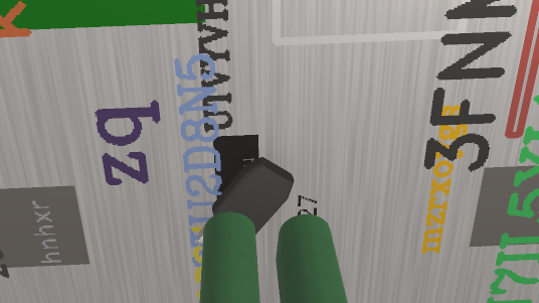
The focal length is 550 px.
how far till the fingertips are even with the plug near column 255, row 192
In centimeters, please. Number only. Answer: 6.4
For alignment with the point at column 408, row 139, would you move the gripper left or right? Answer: right
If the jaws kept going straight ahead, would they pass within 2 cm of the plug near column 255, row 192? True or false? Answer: False.
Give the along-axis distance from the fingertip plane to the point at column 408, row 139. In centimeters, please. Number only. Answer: 7.3
